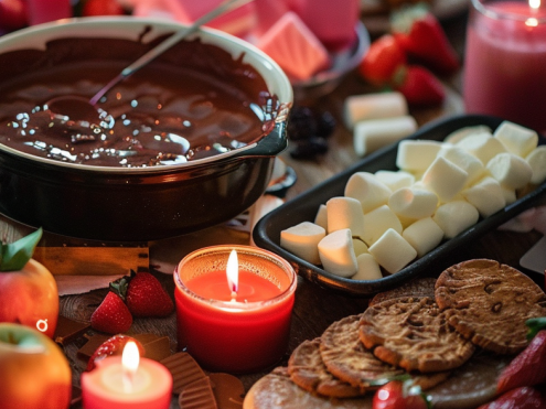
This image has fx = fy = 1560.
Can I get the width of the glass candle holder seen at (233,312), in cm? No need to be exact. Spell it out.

seven centimetres

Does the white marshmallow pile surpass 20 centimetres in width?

no

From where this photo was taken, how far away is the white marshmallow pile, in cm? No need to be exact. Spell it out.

one hundred one centimetres

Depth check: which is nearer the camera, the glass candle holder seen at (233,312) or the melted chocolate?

the glass candle holder

